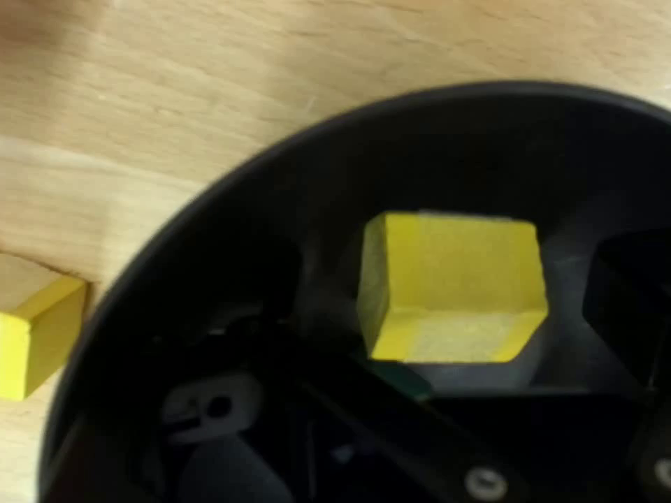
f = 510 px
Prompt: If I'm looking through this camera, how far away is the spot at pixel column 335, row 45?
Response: It's 13.5 centimetres away.

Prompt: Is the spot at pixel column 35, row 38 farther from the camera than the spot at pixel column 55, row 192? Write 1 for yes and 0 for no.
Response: 0

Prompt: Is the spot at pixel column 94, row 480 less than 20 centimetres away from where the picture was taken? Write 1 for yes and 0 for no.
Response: 1

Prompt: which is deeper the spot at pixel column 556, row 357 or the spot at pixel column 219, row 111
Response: It would be the spot at pixel column 556, row 357.

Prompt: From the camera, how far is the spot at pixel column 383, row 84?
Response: That's 13.9 centimetres.

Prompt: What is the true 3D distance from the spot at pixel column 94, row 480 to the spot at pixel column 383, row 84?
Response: About 11.1 centimetres, straight-line.

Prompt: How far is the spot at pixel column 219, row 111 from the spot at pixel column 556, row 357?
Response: My estimate is 13.5 centimetres.

